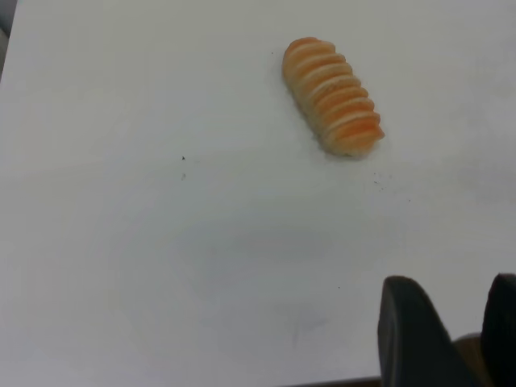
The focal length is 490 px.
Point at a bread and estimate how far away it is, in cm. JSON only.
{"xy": [332, 95], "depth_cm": 45.9}
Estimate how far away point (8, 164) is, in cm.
52.2
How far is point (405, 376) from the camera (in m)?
0.080
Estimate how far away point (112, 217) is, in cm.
48.5
